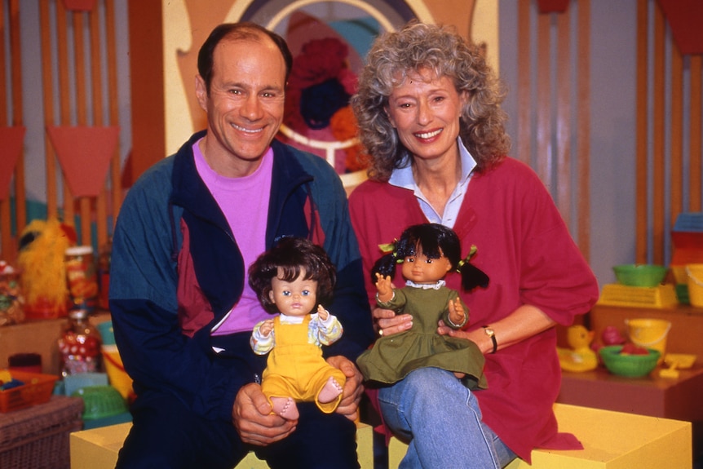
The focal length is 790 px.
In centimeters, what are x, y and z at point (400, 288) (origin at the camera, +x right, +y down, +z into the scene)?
(12, 14, 203)

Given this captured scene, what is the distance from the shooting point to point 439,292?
1.95m

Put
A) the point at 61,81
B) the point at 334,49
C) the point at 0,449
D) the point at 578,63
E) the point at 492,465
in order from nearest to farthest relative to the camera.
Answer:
the point at 492,465 → the point at 0,449 → the point at 334,49 → the point at 61,81 → the point at 578,63

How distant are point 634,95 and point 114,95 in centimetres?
306

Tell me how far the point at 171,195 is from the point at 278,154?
0.34m

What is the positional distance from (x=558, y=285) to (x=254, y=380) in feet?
2.68

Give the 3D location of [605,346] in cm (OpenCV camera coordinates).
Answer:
(122, 54, 379)

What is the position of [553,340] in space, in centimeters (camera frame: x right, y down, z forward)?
(55, 29, 214)

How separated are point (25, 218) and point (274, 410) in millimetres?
2595

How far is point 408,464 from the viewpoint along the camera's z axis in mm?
1925

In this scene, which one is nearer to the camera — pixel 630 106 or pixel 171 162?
pixel 171 162

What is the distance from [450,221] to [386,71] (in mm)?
443

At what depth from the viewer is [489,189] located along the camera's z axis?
2.11 meters

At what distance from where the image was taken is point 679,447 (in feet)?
7.20

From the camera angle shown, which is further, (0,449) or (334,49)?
(334,49)

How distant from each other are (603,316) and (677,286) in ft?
1.35

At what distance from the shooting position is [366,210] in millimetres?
2250

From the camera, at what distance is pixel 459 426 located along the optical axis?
1.71 m

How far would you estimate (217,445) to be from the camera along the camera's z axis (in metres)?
1.86

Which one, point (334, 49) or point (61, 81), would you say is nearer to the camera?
point (334, 49)

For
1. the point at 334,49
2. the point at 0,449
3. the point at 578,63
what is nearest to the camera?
the point at 0,449

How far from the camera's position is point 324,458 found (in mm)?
1763

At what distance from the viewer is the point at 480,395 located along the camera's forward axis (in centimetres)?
195
